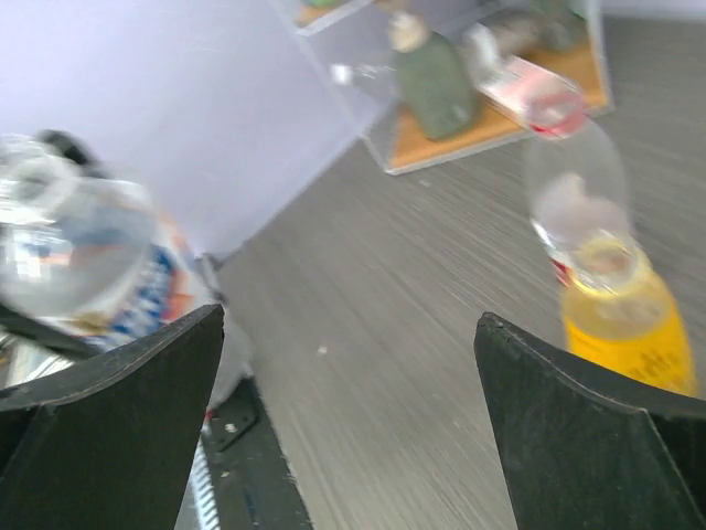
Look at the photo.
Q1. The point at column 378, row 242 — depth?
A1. Approximately 592 mm.

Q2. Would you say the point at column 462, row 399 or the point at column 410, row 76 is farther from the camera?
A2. The point at column 410, row 76.

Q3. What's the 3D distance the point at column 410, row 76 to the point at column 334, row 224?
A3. Approximately 237 mm.

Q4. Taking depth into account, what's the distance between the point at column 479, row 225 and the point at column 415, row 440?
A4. Approximately 254 mm.

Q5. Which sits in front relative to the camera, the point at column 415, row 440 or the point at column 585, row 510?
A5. The point at column 585, row 510.

